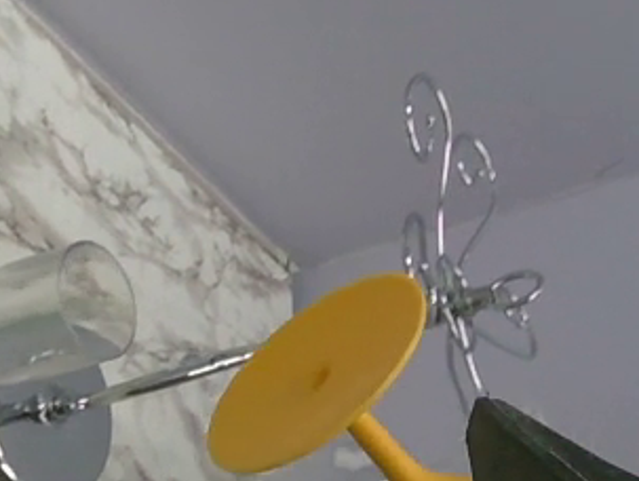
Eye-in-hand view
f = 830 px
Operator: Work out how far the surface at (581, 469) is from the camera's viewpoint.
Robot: 107 mm
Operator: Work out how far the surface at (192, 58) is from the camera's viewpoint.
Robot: 801 mm
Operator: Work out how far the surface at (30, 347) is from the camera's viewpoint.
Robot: 340 mm
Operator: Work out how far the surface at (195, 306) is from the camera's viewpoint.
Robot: 841 mm
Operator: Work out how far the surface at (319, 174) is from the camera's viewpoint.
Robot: 964 mm
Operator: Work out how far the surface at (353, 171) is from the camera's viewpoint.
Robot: 962 mm
